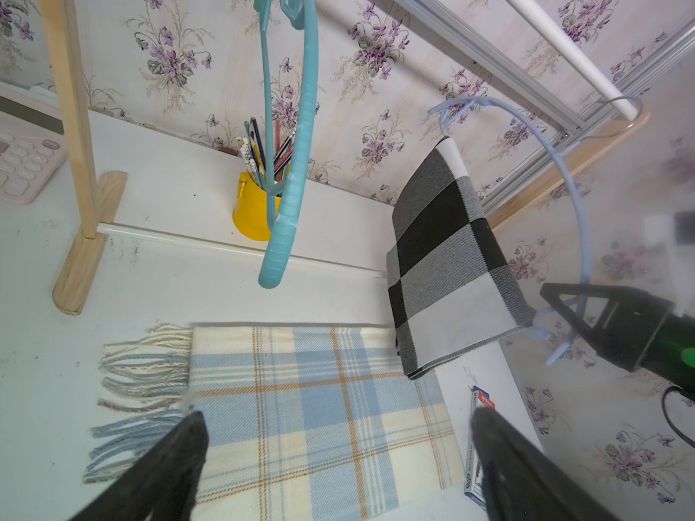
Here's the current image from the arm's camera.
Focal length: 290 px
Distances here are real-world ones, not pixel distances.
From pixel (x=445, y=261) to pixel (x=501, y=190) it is 58.5 centimeters.
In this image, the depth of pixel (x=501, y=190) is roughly 89.4 centimeters.
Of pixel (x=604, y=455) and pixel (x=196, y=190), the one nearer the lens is pixel (x=196, y=190).
